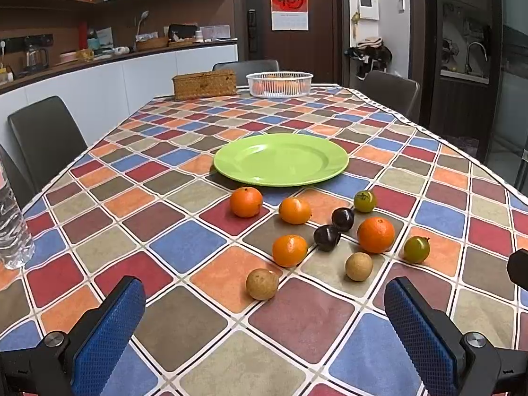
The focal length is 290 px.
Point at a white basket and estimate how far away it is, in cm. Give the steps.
Location: (279, 84)
Edge pixels: (248, 84), (311, 84)
Apparent size = 311 - 248 = 63 px
Physical size ~ 23.9 cm
Depth = focal length * physical size / apparent size = 290 * 23.9 / 63 = 110.0 cm
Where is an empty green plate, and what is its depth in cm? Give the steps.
Location: (281, 159)
Edge pixels: (213, 160), (349, 160)
Apparent size = 349 - 213 = 136 px
Physical size ~ 21.7 cm
Depth = focal length * physical size / apparent size = 290 * 21.7 / 136 = 46.3 cm
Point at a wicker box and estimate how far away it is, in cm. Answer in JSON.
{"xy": [204, 85], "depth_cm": 107.9}
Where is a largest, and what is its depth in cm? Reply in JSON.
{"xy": [376, 235], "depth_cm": 27.1}
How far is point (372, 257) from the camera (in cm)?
27.8
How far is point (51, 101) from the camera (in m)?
0.966
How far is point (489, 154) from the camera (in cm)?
125.9
